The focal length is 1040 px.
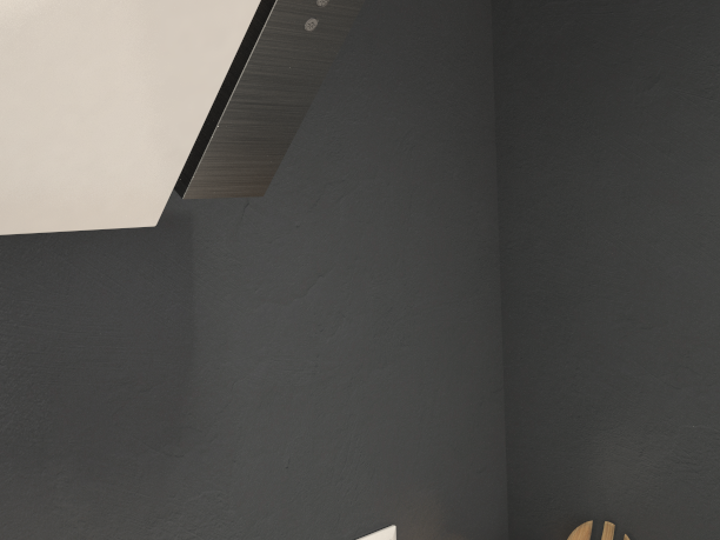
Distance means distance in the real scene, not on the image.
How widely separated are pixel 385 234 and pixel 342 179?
0.08m

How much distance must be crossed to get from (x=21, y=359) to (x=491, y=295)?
1.95 ft

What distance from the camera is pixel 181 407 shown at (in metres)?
0.85

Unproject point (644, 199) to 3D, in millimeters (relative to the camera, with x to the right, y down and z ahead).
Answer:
(291, -73, 1077)

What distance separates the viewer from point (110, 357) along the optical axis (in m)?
0.80

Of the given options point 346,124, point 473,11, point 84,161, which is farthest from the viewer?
point 473,11

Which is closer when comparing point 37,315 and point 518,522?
point 37,315

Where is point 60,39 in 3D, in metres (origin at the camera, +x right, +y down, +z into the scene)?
(-0.17, -0.13, 0.58)

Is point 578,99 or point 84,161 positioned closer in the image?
point 84,161

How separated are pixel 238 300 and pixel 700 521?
1.74ft

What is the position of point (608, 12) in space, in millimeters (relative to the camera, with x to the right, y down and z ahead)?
(258, -268, 1086)

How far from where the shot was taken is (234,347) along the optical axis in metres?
0.90

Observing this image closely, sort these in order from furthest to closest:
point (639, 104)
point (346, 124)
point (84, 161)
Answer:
point (639, 104), point (346, 124), point (84, 161)

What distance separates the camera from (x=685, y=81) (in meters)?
1.04

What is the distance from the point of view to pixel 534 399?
3.88 ft

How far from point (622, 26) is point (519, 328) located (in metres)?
0.35

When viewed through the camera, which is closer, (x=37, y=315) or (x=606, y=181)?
(x=37, y=315)

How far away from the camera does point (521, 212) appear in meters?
1.17

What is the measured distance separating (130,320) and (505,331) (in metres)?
0.52

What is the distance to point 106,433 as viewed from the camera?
799 mm

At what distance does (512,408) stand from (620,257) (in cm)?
22

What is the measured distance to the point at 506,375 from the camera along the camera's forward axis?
1206mm

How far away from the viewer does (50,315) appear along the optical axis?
29.9 inches
